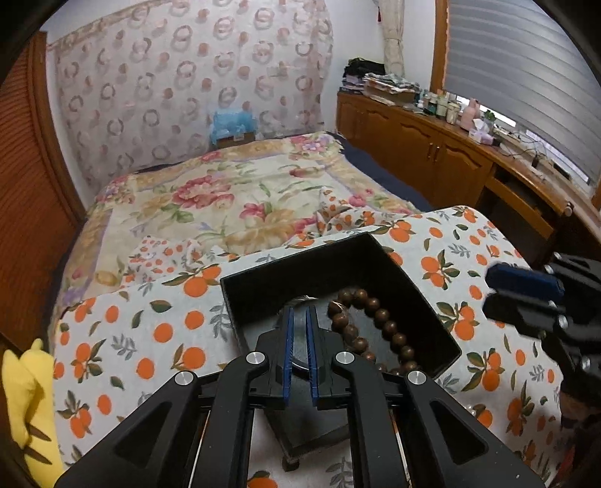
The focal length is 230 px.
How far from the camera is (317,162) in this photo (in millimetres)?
1064

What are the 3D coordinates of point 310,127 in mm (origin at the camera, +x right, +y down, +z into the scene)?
(93, -1153, 1853)

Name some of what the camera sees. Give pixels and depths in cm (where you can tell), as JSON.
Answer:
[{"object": "orange-print cloth", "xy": [150, 338], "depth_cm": 17.8}, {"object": "black open jewelry box", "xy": [421, 302], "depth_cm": 15.0}, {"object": "yellow cloth", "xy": [26, 398]}, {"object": "floral blanket", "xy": [225, 195], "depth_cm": 85.6}, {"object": "brown wooden bead bracelet", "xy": [379, 319]}, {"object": "wooden cabinet", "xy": [432, 150], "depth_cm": 115.2}]

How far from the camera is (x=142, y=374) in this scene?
0.500ft

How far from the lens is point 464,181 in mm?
1017

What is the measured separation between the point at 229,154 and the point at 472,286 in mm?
1209

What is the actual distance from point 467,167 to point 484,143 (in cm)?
20.9

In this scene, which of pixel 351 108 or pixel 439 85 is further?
pixel 351 108

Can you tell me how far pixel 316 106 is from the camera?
1742mm

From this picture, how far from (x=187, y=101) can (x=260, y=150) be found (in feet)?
3.075

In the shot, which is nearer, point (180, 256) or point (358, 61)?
point (180, 256)

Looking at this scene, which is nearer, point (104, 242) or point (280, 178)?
point (104, 242)

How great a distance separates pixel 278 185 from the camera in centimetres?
89.8

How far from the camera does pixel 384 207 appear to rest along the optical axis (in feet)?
2.614

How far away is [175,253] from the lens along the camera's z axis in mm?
589

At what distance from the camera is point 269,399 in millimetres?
67

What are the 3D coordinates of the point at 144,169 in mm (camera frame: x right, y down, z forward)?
(-893, -496, 1043)

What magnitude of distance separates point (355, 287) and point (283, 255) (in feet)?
0.272
